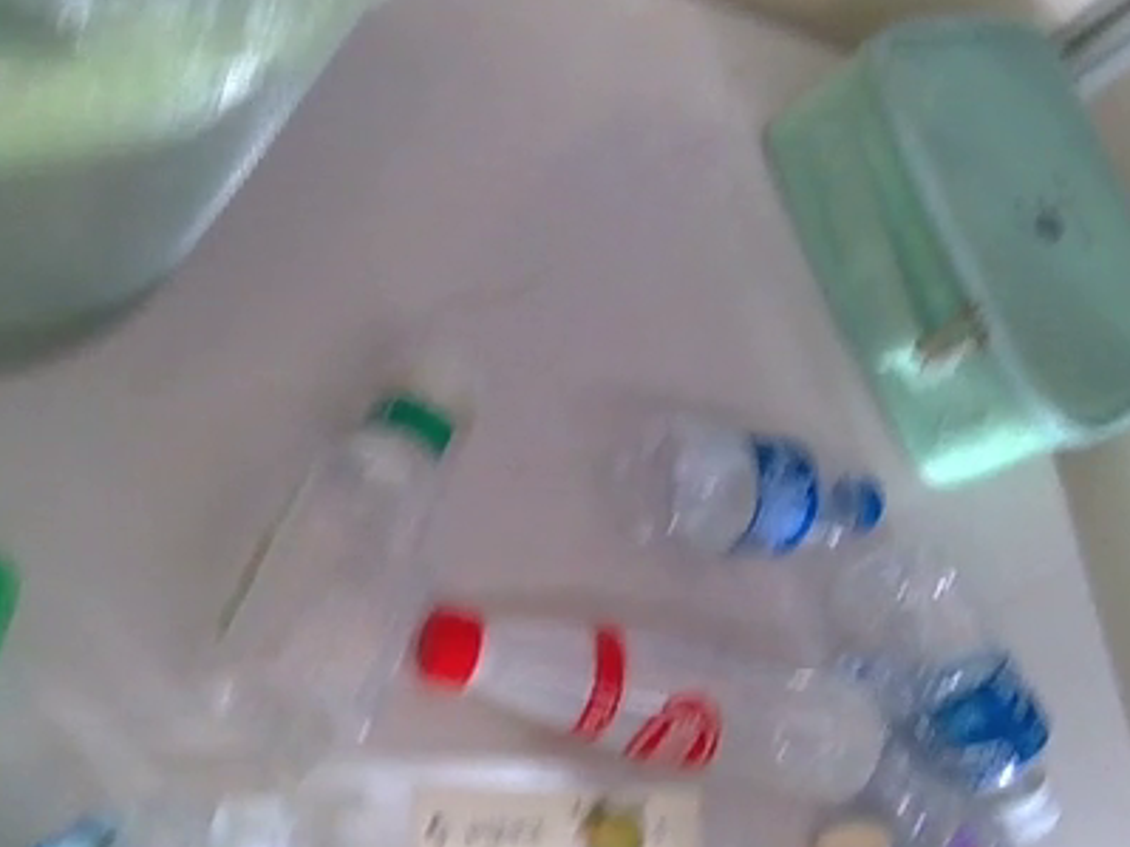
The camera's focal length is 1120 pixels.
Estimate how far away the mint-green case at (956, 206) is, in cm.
60.6
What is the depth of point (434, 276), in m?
0.504
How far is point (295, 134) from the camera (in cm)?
48.5
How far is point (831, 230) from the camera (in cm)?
64.0
